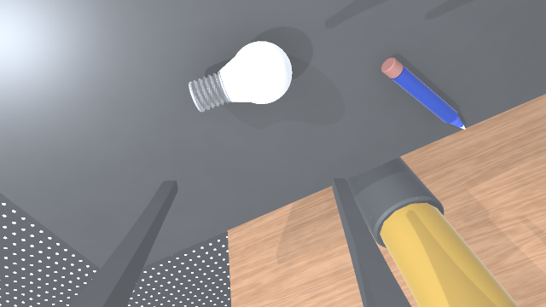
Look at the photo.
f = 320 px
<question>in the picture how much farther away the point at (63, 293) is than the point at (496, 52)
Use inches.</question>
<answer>by 39.7 inches</answer>
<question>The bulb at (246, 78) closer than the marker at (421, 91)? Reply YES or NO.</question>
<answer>YES</answer>
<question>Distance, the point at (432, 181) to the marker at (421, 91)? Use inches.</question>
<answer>I get 20.1 inches.</answer>
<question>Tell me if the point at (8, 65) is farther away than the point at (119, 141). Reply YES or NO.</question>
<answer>NO</answer>
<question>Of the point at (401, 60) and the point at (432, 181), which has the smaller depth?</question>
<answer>The closer one is the point at (401, 60).</answer>
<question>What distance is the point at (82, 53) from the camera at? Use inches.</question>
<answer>Maybe 9.5 inches.</answer>
